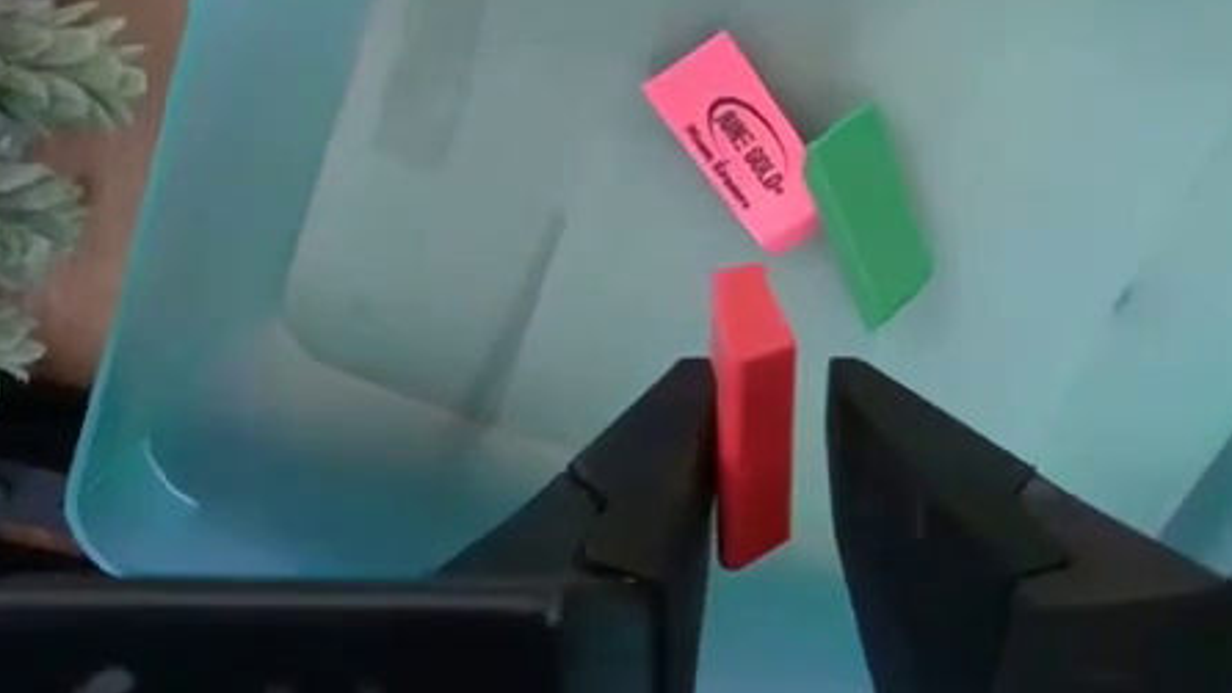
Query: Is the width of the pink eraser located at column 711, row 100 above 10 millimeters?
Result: yes
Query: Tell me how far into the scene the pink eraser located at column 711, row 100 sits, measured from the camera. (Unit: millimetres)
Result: About 186 millimeters.
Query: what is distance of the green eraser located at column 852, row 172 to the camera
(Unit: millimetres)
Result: The depth is 192 millimeters.
